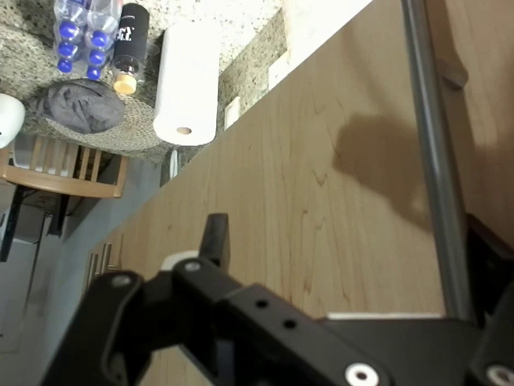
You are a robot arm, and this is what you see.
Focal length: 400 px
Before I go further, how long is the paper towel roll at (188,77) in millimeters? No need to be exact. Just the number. 329
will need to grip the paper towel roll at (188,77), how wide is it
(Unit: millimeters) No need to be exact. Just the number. 151
